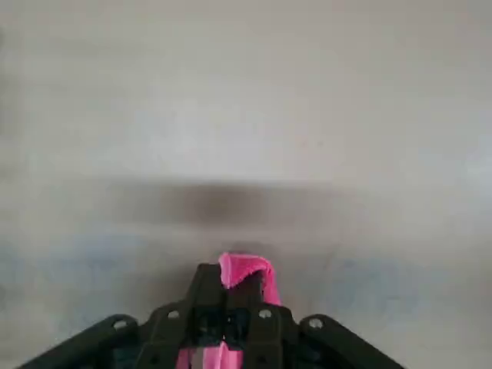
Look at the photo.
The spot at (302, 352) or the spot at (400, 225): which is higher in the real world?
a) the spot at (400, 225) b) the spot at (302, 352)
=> b) the spot at (302, 352)
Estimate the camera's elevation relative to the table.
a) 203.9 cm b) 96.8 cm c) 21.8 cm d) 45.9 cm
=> c) 21.8 cm
